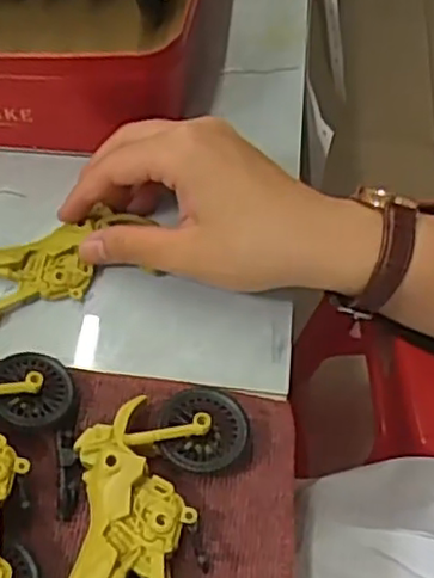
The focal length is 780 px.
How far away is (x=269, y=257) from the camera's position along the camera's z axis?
0.339 m

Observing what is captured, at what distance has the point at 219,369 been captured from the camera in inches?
14.11

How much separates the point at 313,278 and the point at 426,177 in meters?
1.363

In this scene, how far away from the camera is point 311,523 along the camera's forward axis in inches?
16.52

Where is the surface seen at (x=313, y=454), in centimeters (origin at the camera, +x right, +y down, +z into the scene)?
(11.9, 21.0, 99.3)

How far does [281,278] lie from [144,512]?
117 millimetres

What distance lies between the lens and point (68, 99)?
389 mm

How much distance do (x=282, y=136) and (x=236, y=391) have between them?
0.519ft

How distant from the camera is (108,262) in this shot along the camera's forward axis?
37.5 centimetres

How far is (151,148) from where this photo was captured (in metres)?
0.340

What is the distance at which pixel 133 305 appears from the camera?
0.373m

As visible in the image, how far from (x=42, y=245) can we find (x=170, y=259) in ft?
0.235

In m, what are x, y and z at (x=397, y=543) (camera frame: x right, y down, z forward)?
(0.087, 0.125, 0.388)

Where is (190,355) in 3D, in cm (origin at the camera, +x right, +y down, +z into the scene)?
(-1.3, 3.1, 36.3)

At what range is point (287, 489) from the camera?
0.322 m

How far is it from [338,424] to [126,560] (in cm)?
74.0

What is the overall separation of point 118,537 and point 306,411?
0.732 meters

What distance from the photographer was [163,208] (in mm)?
399
